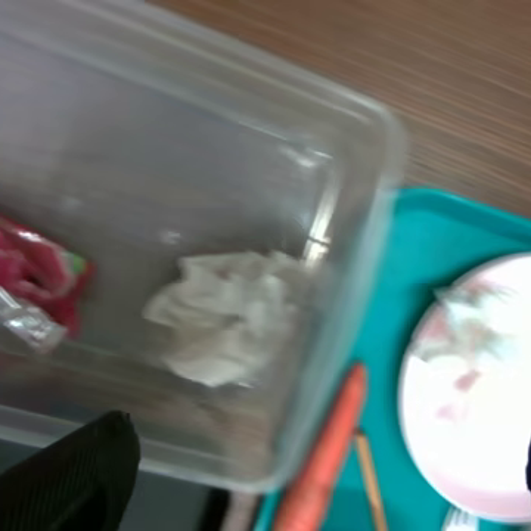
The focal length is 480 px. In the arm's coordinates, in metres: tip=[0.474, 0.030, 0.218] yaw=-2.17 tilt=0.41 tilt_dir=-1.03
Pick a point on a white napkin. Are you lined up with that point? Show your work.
White napkin: at (226, 309)
Going straight down, the gripper lands at: (276, 300)
Gap right in the picture ≈ -0.028 m
Gap up in the picture ≈ -0.006 m
Picture right, in the arm's axes = (cos(yaw), sin(yaw)) = (cos(-2.17), sin(-2.17)) = (-0.564, -0.826)
Picture up, in the arm's axes = (-sin(yaw), cos(yaw)) = (0.826, -0.564)
Move = gap right × picture right + gap up × picture up = -0.028 × (-0.564, -0.826) + (-0.006) × (0.826, -0.564) = (0.011, 0.027) m
Goal = tip + move = (0.474, 0.030) + (0.011, 0.027) = (0.485, 0.057) m
Length of the move = √(0.011² + 0.027²) = 0.029 m
Lined up (within 0.02 m)? 0.029 ≥ 0.02, so no
